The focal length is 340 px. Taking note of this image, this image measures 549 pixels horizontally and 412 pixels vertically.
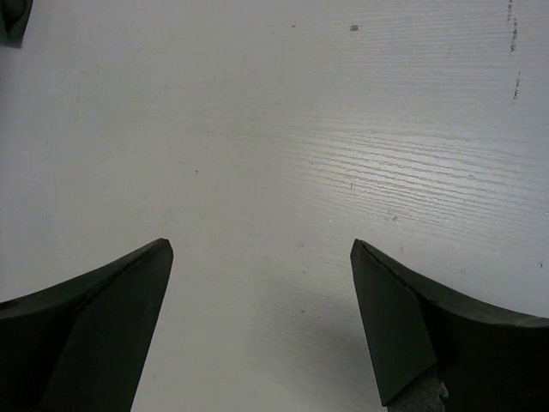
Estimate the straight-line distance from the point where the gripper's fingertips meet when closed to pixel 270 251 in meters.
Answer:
0.137

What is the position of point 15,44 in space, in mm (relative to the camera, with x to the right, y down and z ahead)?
(-384, -247, 492)

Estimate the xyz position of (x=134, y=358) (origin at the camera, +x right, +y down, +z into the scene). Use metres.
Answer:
(-0.048, 0.050, 0.113)

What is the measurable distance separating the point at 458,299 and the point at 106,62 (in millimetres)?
448

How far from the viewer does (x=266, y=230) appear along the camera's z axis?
28.8 centimetres

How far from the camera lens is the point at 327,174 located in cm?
26.8

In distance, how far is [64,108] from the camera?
1.403 ft

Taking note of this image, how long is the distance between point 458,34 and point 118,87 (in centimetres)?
34.5

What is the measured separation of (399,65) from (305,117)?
0.080 meters

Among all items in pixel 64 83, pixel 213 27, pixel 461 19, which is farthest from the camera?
pixel 64 83

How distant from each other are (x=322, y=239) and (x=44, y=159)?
0.394 m

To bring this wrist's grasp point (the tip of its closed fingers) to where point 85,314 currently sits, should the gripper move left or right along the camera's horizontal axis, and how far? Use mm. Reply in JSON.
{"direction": "left", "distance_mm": 41}

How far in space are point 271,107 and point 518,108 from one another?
0.181 metres

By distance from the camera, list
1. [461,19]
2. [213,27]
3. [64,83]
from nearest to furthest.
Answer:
[461,19]
[213,27]
[64,83]

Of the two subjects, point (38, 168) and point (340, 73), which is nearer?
point (340, 73)

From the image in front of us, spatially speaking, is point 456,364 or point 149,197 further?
point 149,197

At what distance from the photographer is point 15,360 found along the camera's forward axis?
0.200 feet

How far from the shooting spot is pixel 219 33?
12.89 inches

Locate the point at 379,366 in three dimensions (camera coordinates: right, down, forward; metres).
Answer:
(0.035, 0.052, 0.113)

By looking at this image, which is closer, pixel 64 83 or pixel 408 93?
pixel 408 93

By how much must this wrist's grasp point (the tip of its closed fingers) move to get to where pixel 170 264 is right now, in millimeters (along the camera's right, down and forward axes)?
(-41, 8, 3)

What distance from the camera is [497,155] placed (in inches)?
8.61

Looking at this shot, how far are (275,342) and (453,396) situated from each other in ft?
0.723

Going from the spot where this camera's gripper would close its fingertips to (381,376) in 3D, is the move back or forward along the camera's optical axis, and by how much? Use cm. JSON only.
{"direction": "back", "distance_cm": 3.9}

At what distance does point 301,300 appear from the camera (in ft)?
0.884

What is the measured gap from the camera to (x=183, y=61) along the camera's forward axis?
1.132ft

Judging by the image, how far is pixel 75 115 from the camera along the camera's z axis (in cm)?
41.6
